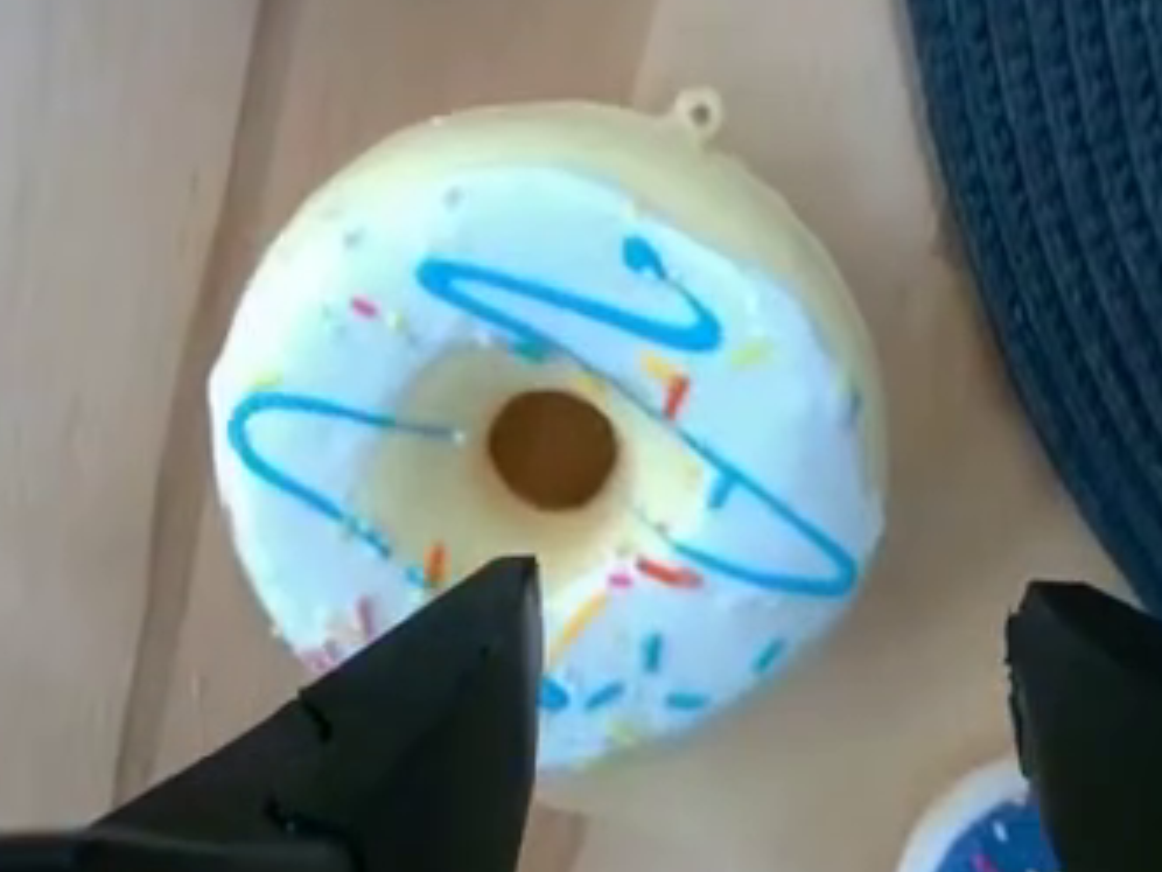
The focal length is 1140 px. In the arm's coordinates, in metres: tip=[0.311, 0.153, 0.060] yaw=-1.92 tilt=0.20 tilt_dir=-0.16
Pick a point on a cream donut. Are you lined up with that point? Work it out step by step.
Cream donut: at (554, 460)
Going straight down, the gripper lands at: (780, 554)
Offset right in the picture ≈ -0.028 m
Offset up in the picture ≈ 0.008 m
Picture right, in the arm's axes = (cos(yaw), sin(yaw)) = (cos(-1.92), sin(-1.92)) = (-0.342, -0.940)
Picture up, in the arm's axes = (-sin(yaw), cos(yaw)) = (0.940, -0.342)
Move = offset right · picture right + offset up · picture up = -0.028 · (-0.342, -0.940) + 0.008 · (0.940, -0.342) = (0.017, 0.024) m
New position = tip + move = (0.311, 0.153) + (0.017, 0.024) = (0.328, 0.177) m
Distance to move = √(0.017² + 0.024²) = 0.029 m
Lined up (within 0.02 m)? 0.029 ≥ 0.02, so no
